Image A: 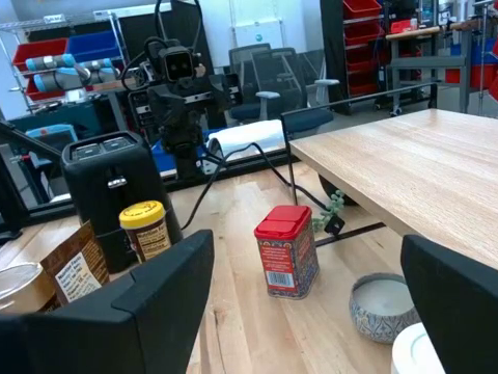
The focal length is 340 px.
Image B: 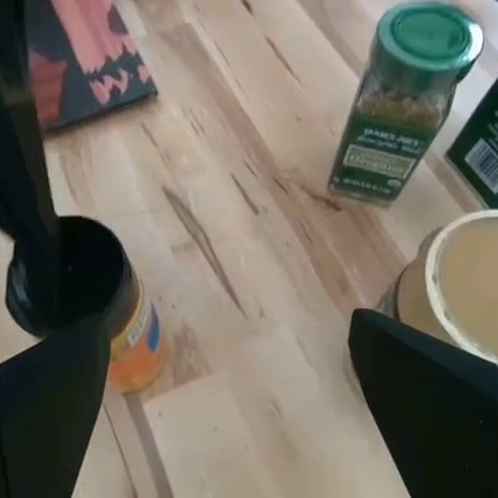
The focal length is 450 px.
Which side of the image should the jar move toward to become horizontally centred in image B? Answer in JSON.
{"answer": "left"}
